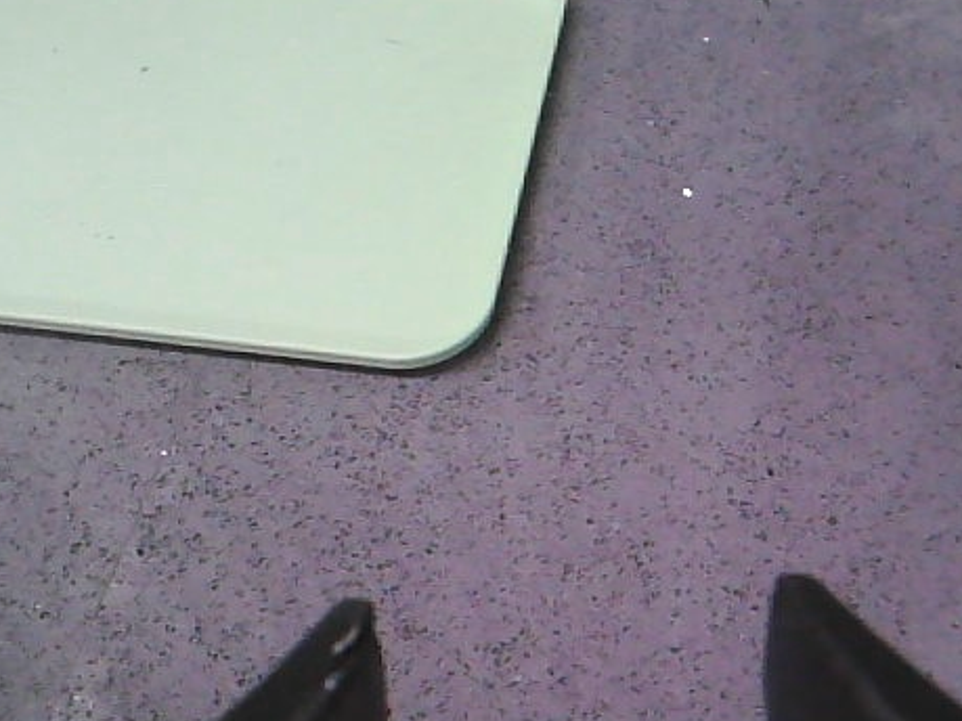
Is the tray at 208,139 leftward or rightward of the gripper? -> Left.
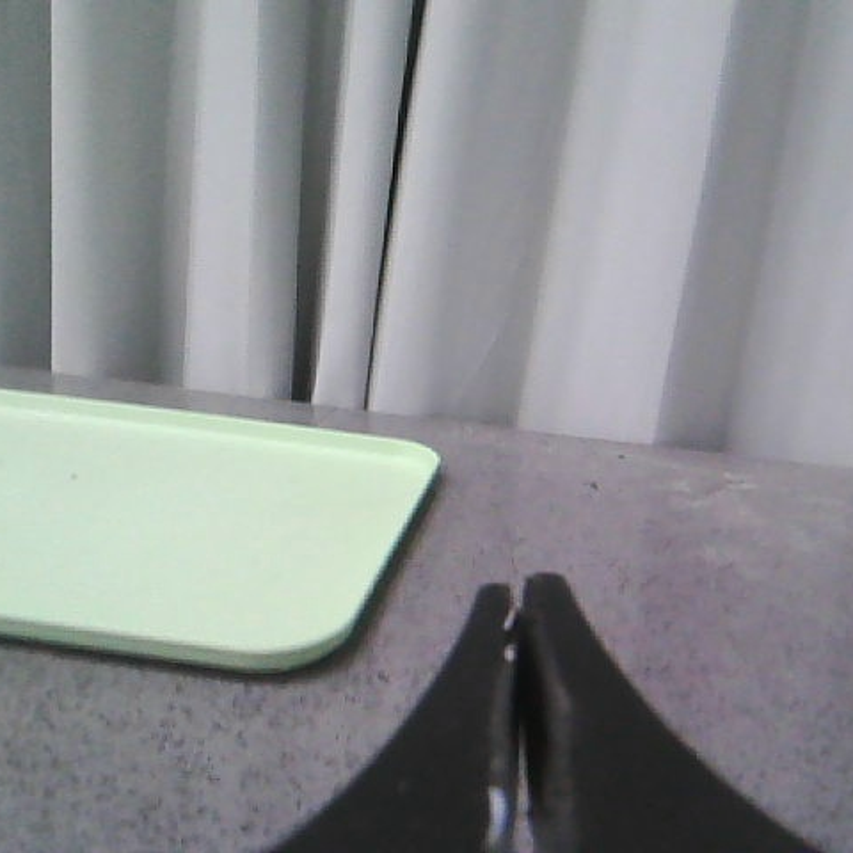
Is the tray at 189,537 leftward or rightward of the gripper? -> Left.
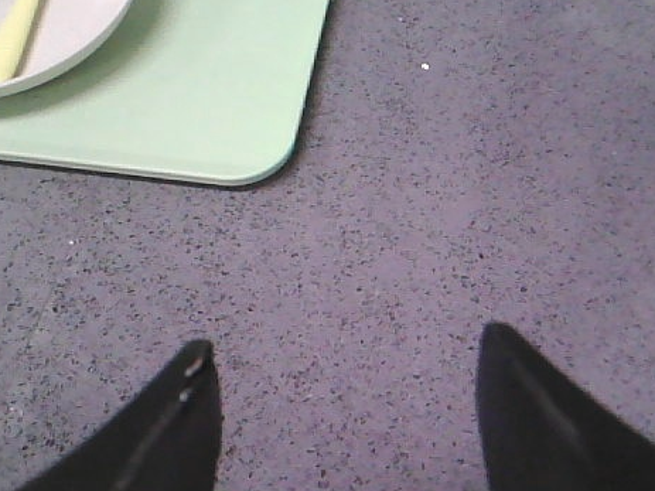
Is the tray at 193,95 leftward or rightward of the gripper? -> Left.
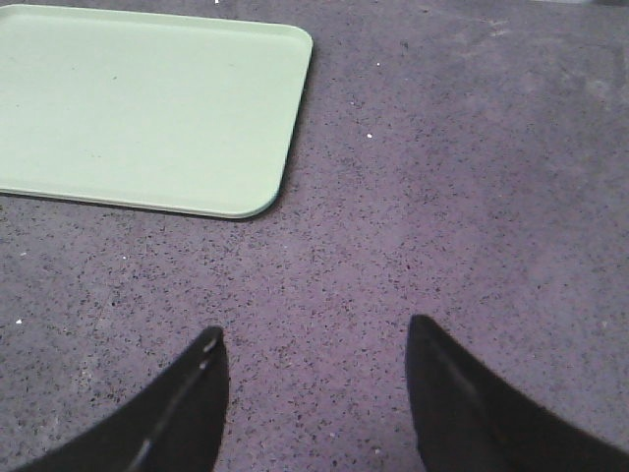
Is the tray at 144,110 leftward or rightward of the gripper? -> Left.
